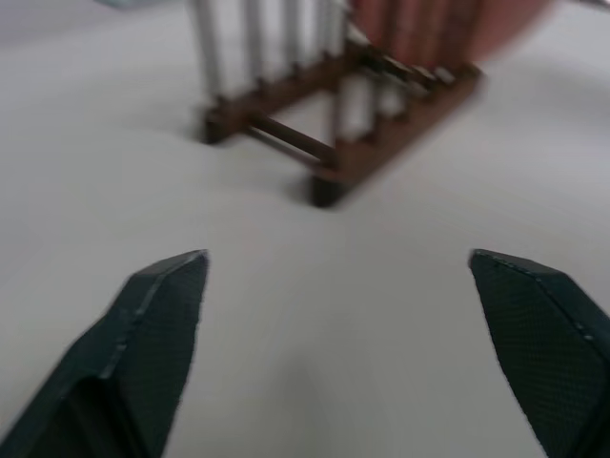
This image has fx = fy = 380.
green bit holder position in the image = green bit holder not visible
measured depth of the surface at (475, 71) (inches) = 11
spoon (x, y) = not visible
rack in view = Y
